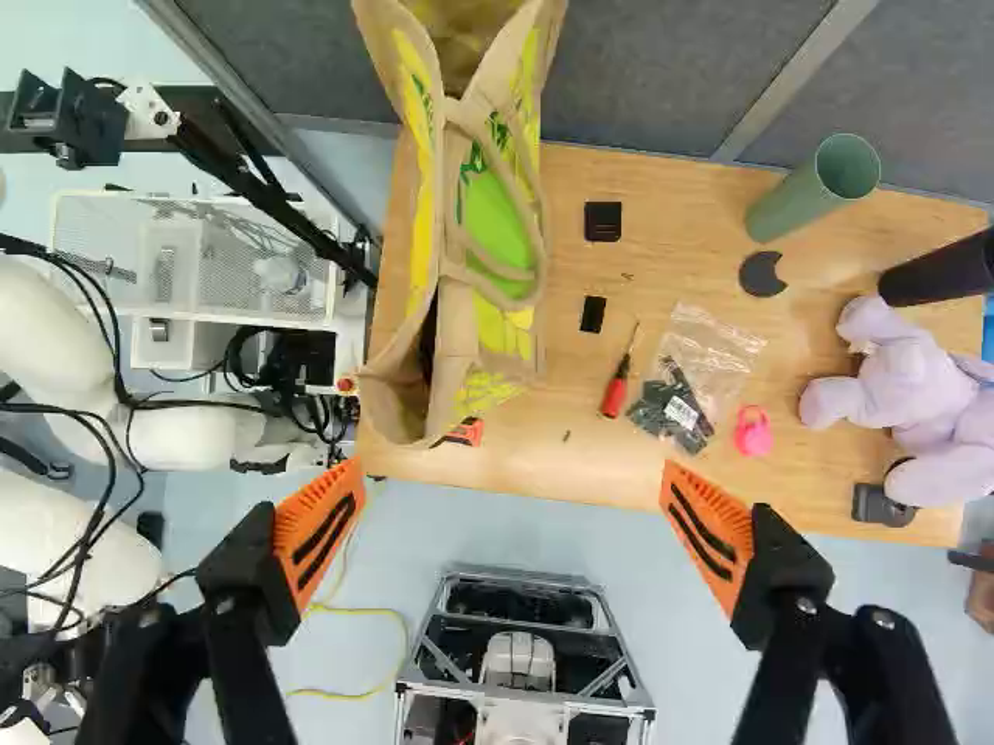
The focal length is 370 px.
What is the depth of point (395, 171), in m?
0.630
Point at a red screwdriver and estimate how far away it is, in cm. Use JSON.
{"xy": [615, 395], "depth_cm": 59.6}
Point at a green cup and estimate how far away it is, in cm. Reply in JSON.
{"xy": [841, 174], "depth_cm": 49.6}
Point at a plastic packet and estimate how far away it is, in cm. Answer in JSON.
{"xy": [702, 363], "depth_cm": 61.6}
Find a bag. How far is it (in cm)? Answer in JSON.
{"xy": [463, 349], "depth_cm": 35.1}
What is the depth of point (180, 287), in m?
0.734
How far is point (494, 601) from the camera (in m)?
1.161
